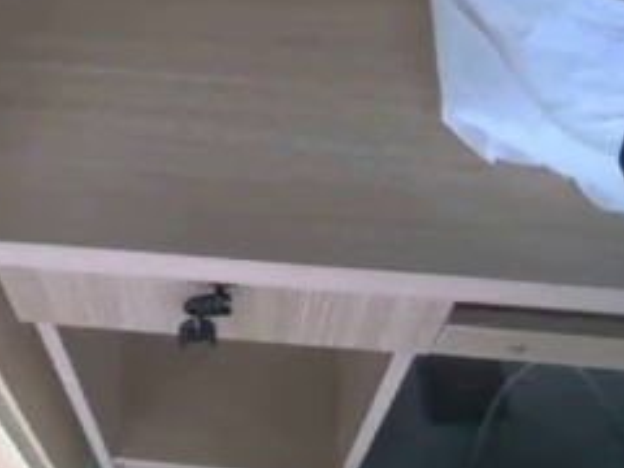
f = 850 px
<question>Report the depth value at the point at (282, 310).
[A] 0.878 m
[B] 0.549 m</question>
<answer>[B]</answer>
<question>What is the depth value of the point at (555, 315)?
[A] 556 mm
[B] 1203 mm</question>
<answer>[A]</answer>
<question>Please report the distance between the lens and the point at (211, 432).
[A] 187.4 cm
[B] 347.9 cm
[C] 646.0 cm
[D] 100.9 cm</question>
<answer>[D]</answer>
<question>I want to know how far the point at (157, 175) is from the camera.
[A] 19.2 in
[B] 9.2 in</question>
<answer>[A]</answer>
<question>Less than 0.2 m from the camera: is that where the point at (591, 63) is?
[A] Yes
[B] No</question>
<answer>[B]</answer>
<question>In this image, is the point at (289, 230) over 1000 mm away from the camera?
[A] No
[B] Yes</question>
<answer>[A]</answer>
